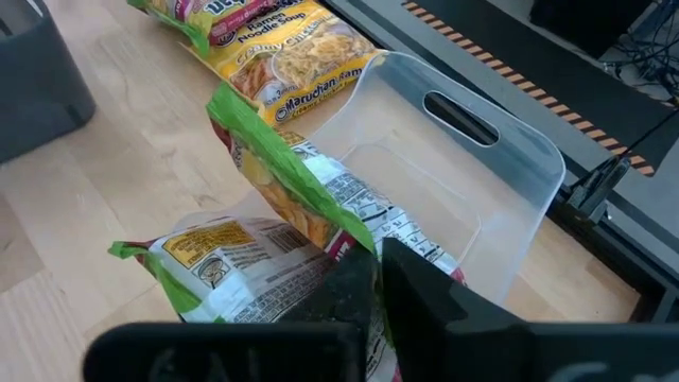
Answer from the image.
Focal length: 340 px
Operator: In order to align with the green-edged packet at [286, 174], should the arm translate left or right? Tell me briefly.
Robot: left
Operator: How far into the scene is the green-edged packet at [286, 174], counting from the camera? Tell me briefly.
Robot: Close to 5 inches.
